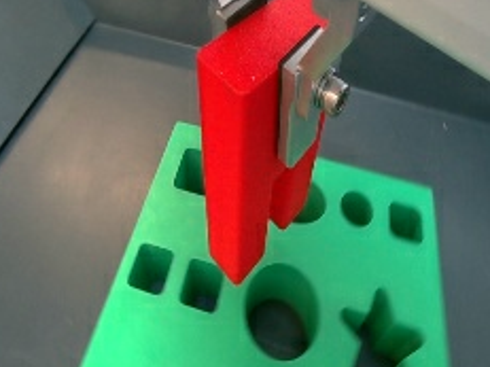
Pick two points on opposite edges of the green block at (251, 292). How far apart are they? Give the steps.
Physical size ≈ 23.2 cm
Opposite edges: (111, 292), (440, 292)
Apparent size = 440 - 111 = 329 px
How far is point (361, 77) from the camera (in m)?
0.395
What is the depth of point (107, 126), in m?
0.364
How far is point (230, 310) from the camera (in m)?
0.225
